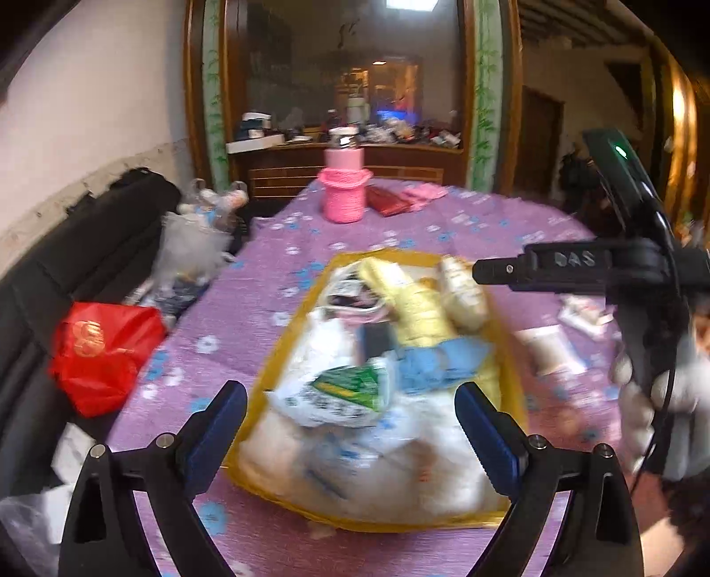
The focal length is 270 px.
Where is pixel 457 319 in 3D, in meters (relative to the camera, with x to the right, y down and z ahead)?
(0.103, 0.012, 0.248)

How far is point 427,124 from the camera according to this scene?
1145 mm

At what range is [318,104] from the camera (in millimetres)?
1148

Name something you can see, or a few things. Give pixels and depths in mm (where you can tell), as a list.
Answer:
- blue cloth (434,362): 183 mm
- pink knitted bottle holder (344,195): 471 mm
- lemon-print tissue pack (461,293): 240 mm
- yellow tray (284,369): 206 mm
- yellow towel (416,306): 238 mm
- red bag (104,351)

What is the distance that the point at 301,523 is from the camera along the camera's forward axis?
131 millimetres

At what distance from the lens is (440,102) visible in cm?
105.6

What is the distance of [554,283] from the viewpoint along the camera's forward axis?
4.30 inches

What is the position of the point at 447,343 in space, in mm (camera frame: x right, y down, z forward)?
(73, 28, 196)

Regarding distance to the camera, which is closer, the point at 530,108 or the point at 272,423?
the point at 272,423

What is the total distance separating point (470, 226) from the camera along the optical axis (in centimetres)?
51.7

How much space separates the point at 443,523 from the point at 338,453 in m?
0.077

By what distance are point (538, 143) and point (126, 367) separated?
5.537 metres

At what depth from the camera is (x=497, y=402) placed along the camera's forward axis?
0.178 metres

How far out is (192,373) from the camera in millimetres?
219

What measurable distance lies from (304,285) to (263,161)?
1.193m

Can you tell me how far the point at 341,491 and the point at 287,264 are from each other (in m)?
0.310

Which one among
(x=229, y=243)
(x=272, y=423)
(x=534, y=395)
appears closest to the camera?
(x=272, y=423)
